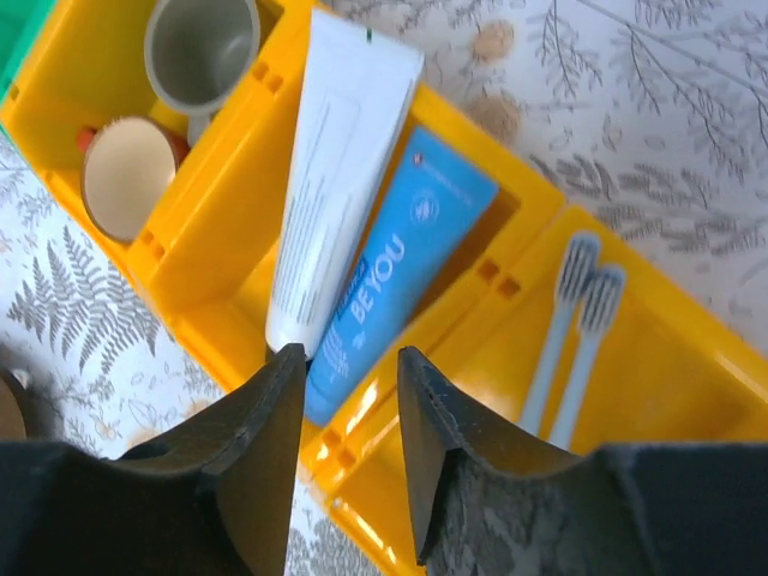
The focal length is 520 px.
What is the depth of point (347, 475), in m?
0.200
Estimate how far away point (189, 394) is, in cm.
32.3
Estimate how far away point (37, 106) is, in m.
0.265
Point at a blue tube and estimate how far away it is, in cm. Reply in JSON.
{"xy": [442, 192], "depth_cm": 19.6}
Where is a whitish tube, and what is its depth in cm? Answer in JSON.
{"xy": [364, 69], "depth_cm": 18.6}
